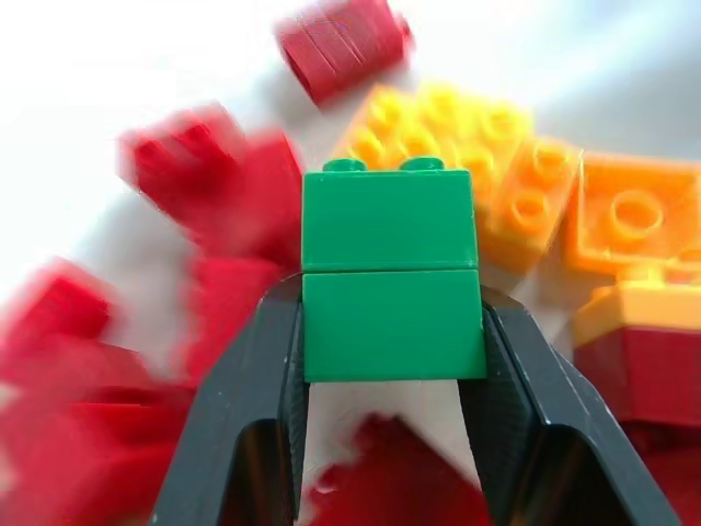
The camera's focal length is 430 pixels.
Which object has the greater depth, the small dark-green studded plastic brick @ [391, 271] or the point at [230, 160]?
In terms of distance to the camera, between the small dark-green studded plastic brick @ [391, 271] and the point at [230, 160] the larger belongs to the point at [230, 160].
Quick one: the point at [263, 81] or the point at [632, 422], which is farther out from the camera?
Of the point at [632, 422] and the point at [263, 81], the more distant from the viewpoint is the point at [263, 81].
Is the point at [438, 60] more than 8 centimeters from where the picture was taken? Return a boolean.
true
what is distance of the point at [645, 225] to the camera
The distance between the lens and the point at [645, 225] is 11.8 centimeters.
